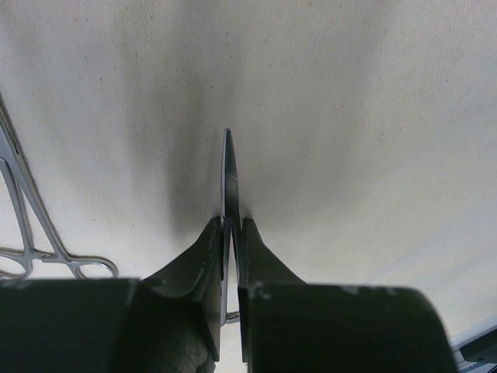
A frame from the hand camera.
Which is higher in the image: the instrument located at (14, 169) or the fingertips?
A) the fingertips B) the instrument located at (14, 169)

B)

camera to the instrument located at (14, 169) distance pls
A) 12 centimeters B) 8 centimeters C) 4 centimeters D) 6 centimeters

A)

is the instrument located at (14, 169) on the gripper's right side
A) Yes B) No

B)

